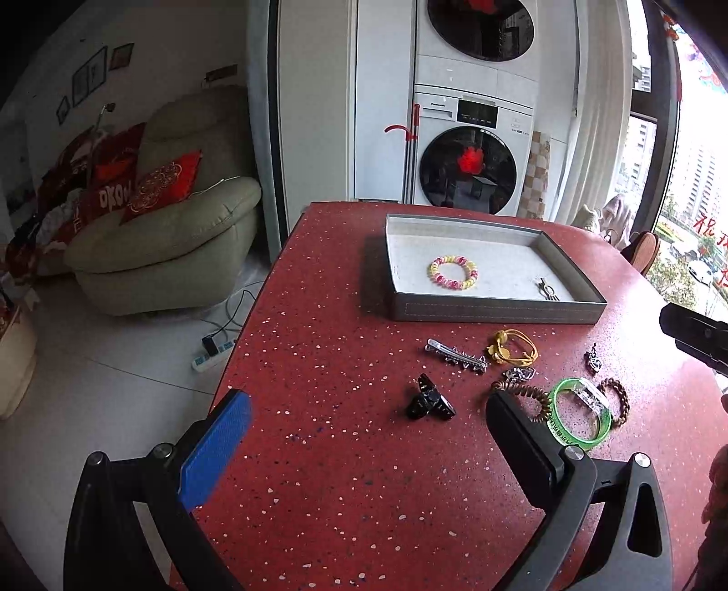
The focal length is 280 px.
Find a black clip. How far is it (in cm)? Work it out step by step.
Position in the image: (429, 403)
Edge pixels: (409, 418), (440, 393)
Span in the image = √((440 - 409)² + (418 - 393)²) = 40 px
True span ≈ 3.1 cm
Depth = focal length × true span / span in the image = 280 × 3.1 / 40 = 21.7 cm
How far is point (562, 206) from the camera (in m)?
1.119
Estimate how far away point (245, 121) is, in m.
1.061
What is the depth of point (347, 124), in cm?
85.6
